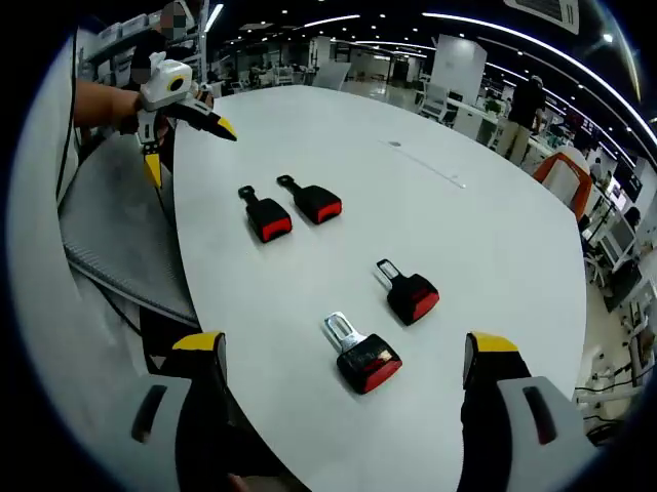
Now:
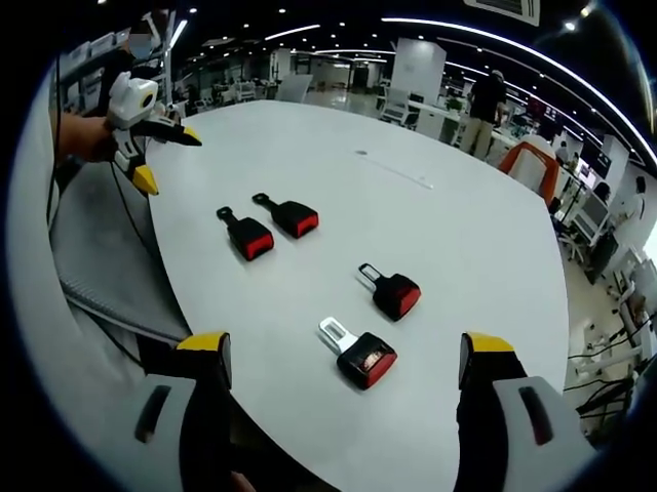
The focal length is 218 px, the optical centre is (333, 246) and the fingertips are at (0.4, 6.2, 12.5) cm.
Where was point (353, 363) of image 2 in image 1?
[353, 365]
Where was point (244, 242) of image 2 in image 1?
[261, 223]
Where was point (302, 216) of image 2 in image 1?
[325, 202]
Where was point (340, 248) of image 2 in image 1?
[360, 239]
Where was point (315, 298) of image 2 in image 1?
[328, 290]
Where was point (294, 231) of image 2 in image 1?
[314, 216]
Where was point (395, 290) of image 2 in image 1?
[412, 292]
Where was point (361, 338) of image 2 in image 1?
[366, 340]
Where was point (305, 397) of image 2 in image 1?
[301, 394]
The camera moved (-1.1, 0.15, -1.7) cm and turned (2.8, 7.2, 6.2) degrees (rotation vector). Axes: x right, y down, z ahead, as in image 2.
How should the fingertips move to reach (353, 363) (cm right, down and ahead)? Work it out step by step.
Same point in image 1: (353, 365)
Lens distortion: too large to triangulate
Estimated depth ≈ 19.7 cm
Right of the camera ≈ 2.0 cm
Down from the camera ≈ 11.8 cm
From the fingertips = (right, down, depth) - fingertips = (2.0, 11.8, 19.7) - (0.4, 6.2, 12.5) = (1.6, 5.6, 7.2) cm
Between the fingers? no
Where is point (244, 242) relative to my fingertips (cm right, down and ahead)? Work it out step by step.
Same point in image 1: (261, 223)
Lens distortion: too large to triangulate
Estimated depth ≈ 29.9 cm
Right of the camera ≈ -12.9 cm
Down from the camera ≈ -0.5 cm
From the fingertips = (right, down, depth) - fingertips = (-12.9, -0.5, 29.9) - (0.4, 6.2, 12.5) = (-13.3, -6.7, 17.4) cm
Between the fingers? no
